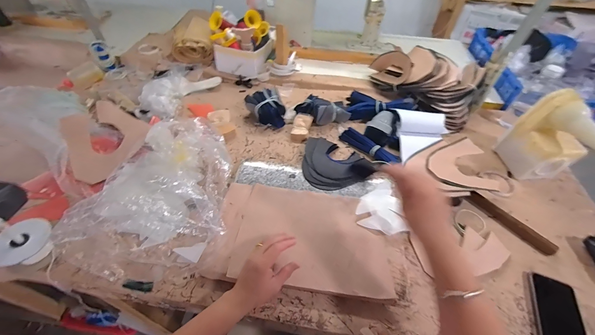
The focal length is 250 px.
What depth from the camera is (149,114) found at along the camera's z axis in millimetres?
756

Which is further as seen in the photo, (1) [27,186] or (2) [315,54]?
(2) [315,54]

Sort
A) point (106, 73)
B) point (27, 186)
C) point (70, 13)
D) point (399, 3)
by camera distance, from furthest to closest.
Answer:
point (399, 3), point (70, 13), point (106, 73), point (27, 186)

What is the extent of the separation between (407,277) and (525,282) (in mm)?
244

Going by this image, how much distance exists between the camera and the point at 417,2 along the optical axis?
2.007 meters

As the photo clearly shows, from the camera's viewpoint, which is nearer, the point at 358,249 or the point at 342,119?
the point at 358,249

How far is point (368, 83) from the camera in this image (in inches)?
36.11

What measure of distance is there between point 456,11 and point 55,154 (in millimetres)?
2276

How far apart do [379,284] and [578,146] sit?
58.9cm

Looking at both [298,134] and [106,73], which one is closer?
[298,134]

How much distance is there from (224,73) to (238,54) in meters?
0.093

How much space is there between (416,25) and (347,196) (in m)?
2.138

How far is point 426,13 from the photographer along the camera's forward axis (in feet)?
6.701

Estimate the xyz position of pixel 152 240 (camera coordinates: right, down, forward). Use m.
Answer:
(-0.305, 0.152, 0.536)

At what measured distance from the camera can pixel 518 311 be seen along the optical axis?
0.473 meters

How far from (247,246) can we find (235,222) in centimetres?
6.1

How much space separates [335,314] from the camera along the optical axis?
1.516ft

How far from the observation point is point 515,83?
897 millimetres

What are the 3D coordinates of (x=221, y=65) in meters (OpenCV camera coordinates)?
(-0.273, -0.369, 0.921)

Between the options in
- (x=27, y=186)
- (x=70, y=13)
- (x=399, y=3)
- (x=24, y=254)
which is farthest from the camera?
(x=399, y=3)

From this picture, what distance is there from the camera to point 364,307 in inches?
18.48

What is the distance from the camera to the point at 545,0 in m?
0.639

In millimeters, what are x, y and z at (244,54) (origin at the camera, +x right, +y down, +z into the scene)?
(-183, -388, 880)
